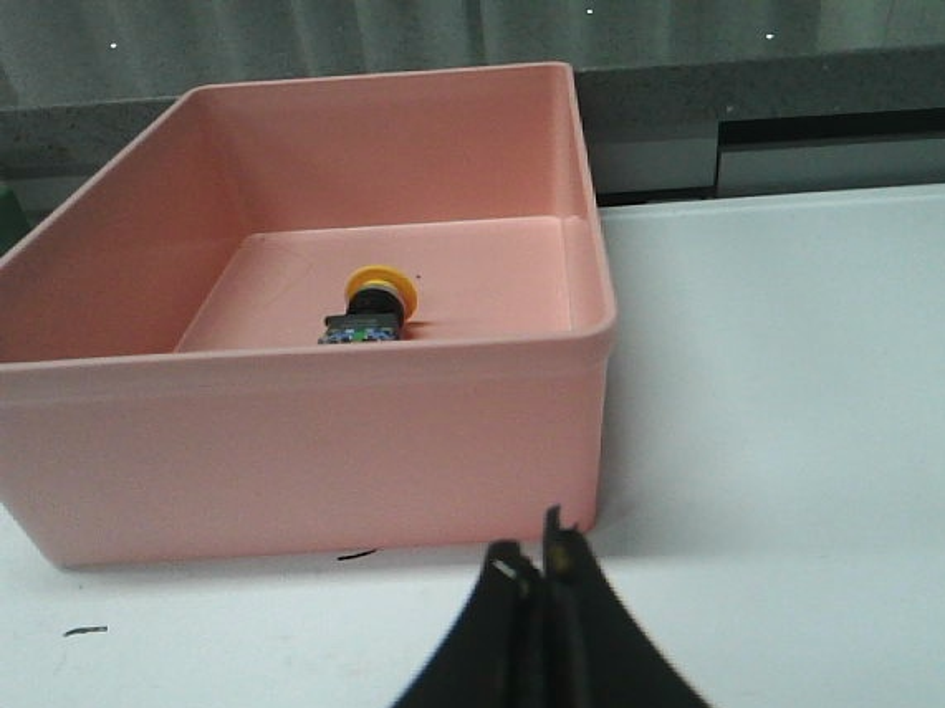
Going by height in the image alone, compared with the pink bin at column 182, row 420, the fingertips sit lower.
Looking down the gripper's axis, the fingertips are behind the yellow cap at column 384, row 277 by 12.7 inches.
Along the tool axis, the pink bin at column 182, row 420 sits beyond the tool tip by 6.0 inches.
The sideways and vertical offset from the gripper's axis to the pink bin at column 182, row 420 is 4.6 inches to the left and 1.5 inches down.
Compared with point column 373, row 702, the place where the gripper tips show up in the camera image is higher.
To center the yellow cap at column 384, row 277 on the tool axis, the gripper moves 3.1 inches to the left and 1.2 inches down.
